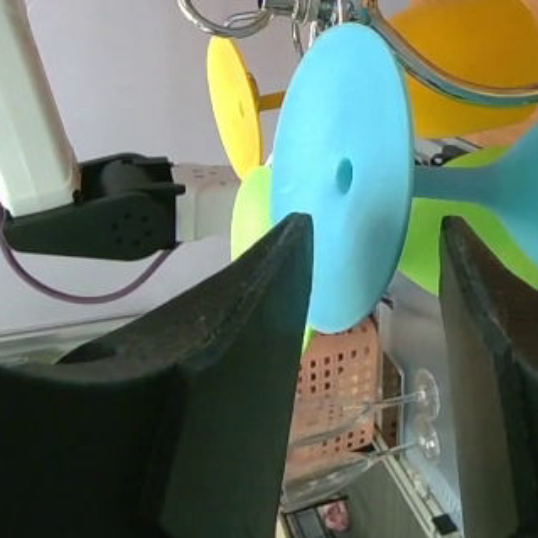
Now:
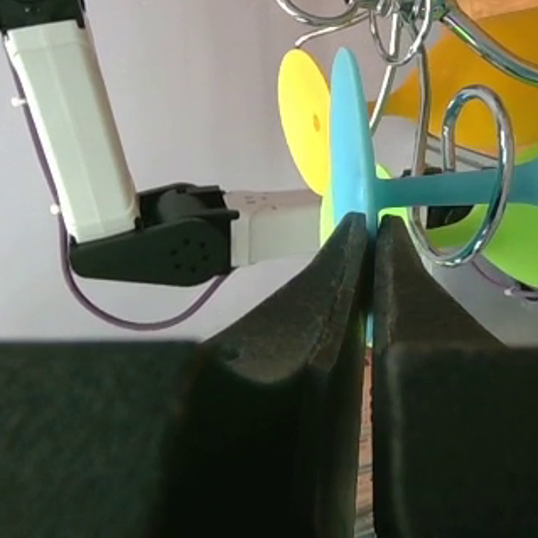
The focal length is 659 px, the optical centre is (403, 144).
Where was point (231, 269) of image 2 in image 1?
[176, 244]
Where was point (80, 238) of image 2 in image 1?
[14, 212]
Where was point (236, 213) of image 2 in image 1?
[182, 187]
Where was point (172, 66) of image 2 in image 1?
[130, 28]
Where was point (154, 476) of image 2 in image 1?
on the gripper
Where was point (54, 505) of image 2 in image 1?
on the gripper
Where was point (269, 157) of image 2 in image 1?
hidden
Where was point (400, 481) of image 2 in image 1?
on the gripper
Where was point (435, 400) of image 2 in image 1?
on the gripper
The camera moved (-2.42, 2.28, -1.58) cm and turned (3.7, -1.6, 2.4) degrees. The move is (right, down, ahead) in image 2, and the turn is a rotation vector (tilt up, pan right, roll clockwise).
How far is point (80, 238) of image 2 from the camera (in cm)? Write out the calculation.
Same point in image 1: (14, 212)
Lens distortion: small
Without the rotation = (14, 212) rotated by (-3.7, 1.6, -2.4) degrees = (39, 270)
Shift in x = 39 - 80 = -41 px
Pixels from centre = 39 - 403 = -364 px
Depth = (focal length * move right - pixels from centre * move ahead) / shift = (659 * (-2.42) - (-364) * (-1.58)) / (-41) = (-1594.78 - 575.12) / (-41) = -2169.9 / (-41) = 52.9 cm
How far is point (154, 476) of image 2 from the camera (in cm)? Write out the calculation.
Same point in image 1: it moves with the camera, so can't triangulate
Depth by eye ≈ 3.0 cm
